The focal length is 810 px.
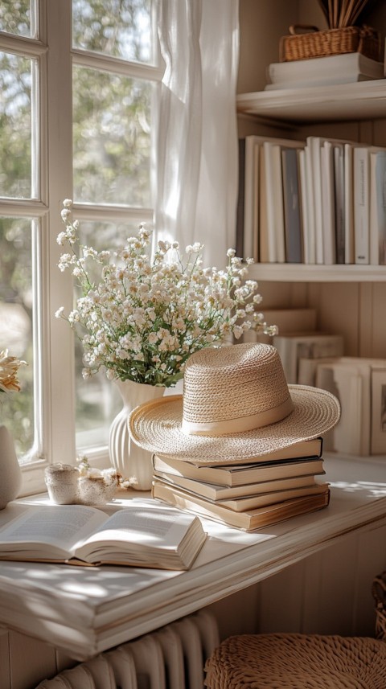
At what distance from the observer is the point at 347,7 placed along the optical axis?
6.95 feet

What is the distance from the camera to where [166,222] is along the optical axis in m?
2.04

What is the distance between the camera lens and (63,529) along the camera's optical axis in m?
1.48

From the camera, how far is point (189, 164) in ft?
6.64

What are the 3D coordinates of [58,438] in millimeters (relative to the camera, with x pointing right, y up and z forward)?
(-324, -226, 1945)

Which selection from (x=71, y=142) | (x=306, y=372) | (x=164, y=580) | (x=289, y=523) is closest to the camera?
(x=164, y=580)

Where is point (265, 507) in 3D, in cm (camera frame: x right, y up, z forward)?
(15, -33, 161)

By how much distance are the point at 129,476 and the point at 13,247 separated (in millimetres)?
590

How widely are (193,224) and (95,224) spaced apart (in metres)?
0.25

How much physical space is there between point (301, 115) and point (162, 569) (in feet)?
4.69

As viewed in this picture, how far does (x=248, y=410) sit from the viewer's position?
5.41 feet

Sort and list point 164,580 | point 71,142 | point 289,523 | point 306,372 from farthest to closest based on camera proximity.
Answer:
point 306,372
point 71,142
point 289,523
point 164,580

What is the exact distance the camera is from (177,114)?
2039mm

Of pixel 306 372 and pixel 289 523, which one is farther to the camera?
pixel 306 372

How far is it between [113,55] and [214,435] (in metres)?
1.02

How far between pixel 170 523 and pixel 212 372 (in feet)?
1.09

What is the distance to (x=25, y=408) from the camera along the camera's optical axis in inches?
74.9

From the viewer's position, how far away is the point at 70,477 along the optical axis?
1.66 metres

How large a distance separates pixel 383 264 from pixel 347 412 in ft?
1.35

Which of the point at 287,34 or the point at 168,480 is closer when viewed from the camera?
the point at 168,480

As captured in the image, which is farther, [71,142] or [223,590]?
[71,142]

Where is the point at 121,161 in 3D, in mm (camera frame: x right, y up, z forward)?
(-186, 471, 2088)

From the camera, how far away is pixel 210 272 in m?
1.90
